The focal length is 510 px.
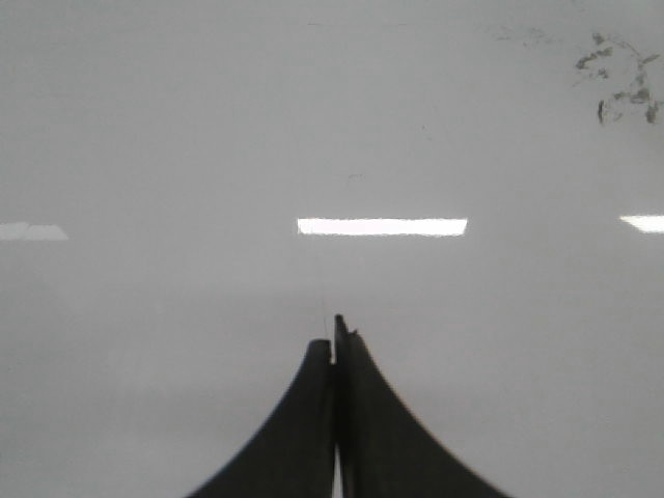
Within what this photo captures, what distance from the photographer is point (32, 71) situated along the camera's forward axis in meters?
0.333

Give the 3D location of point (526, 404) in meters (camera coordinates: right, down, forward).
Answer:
(0.122, 0.103, 0.318)

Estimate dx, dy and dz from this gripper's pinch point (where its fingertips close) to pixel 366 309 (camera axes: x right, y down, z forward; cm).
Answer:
(2.1, 1.4, 20.3)

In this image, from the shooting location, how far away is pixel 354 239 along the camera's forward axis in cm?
32.0

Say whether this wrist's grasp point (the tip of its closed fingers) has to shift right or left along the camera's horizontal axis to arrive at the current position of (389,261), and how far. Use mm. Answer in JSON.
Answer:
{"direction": "right", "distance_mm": 35}

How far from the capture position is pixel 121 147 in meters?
0.327

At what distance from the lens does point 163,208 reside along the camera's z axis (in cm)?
32.5

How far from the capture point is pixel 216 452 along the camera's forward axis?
321mm

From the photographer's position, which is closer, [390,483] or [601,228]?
[390,483]

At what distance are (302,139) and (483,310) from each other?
156 millimetres

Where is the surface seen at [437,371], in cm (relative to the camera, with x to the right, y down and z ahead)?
(6.7, 8.4, 31.8)

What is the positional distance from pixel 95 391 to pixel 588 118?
0.353 meters

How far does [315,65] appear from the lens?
325 millimetres

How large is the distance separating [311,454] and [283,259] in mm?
252

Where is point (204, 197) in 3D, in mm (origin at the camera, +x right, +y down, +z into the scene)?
(-78, -25, 324)

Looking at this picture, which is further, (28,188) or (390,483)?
(28,188)

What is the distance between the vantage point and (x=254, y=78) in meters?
0.326

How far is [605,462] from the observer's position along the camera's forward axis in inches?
12.48

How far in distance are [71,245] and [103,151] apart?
0.063 meters

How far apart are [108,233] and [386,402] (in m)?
0.285

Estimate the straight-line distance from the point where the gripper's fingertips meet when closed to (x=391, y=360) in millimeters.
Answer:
211

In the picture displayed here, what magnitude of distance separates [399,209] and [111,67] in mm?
205

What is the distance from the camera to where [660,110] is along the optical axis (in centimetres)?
32.3

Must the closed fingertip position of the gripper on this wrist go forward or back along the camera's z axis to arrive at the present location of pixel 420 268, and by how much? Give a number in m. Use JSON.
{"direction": "forward", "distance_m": 0.203}
